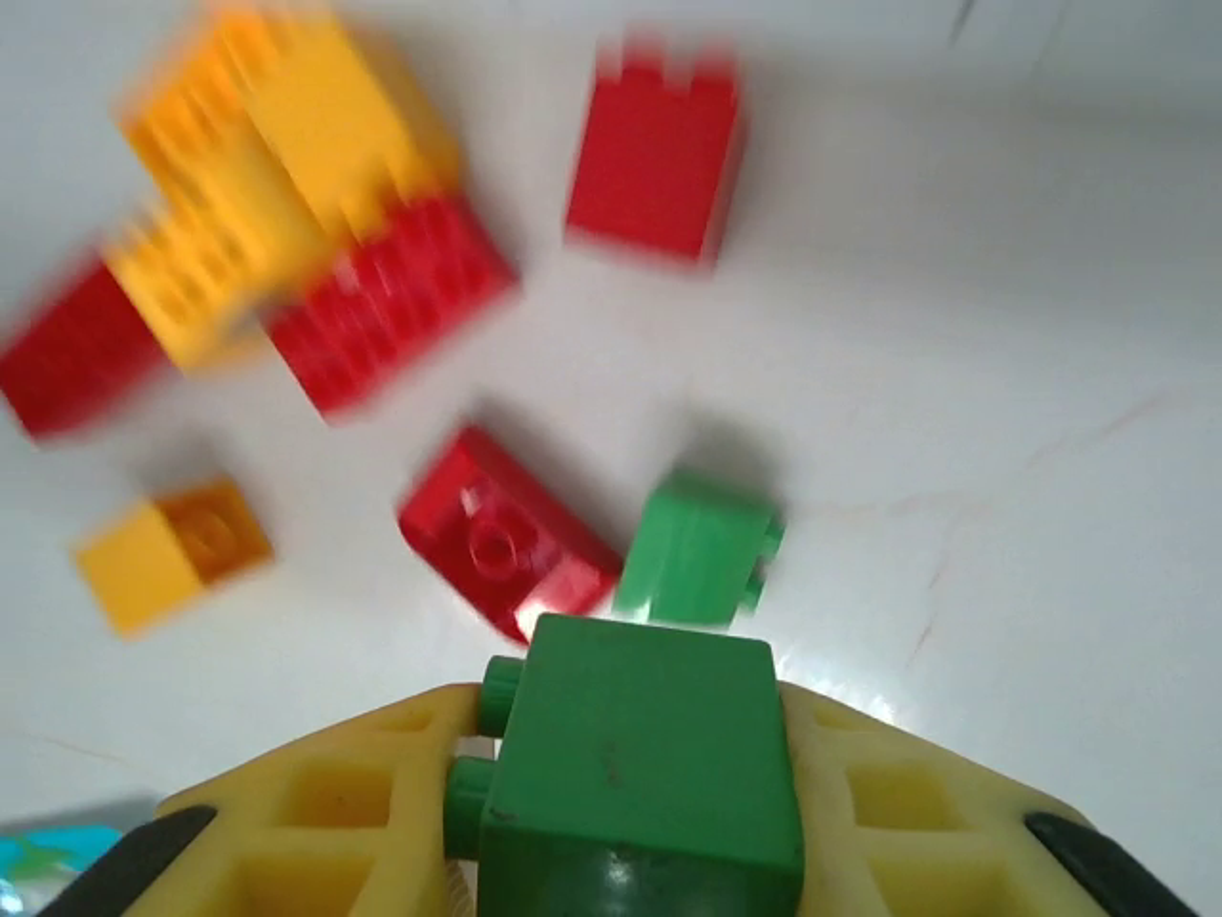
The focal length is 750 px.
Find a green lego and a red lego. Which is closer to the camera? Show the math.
Green lego: pixel (638, 797), depth ≈ 6.6 cm
Red lego: pixel (482, 520), depth ≈ 19.8 cm
Depths: 6.6 < 19.8
Answer: green lego
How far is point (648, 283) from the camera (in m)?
0.20
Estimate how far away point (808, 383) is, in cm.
19.1
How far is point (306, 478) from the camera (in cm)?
23.4
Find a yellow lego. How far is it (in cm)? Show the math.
Pixel: (188, 539)
Edges: (145, 503), (196, 595)
Span in pixels = sqrt((196 - 145)^2 + (595 - 503)^2) = 105 px
Real span ≈ 3.0 cm
Distance from the camera = focal length * real span / span in pixels = 750 * 3.0 / 105 = 21.4 cm
